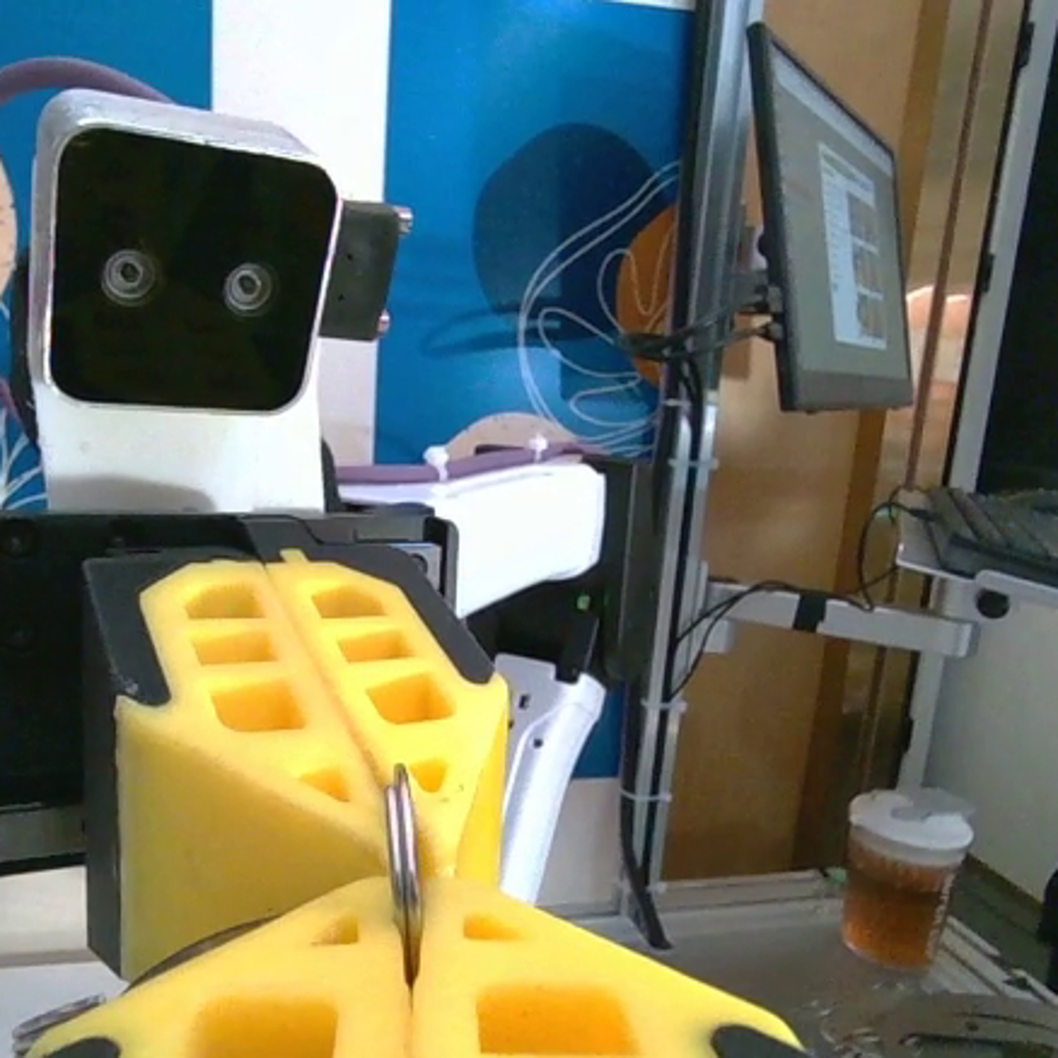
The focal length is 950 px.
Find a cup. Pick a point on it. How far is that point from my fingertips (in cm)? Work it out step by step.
Where the fingertips would meet: pixel (415, 932), depth ≈ 9.4 cm
Cup: pixel (911, 839), depth ≈ 74.6 cm
Forward = object depth − fingertip depth = 74.6 − 9.4 = 65.2 cm
Right of the fingertips ≈ 40.4 cm
Down from the fingertips ≈ 17.2 cm
Total distance = √(forward² + right² + down²) = √(65.2² + 40.4² + 17.2²) = 78.6 cm
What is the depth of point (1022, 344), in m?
2.191
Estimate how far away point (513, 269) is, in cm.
72.4
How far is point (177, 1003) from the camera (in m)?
0.069
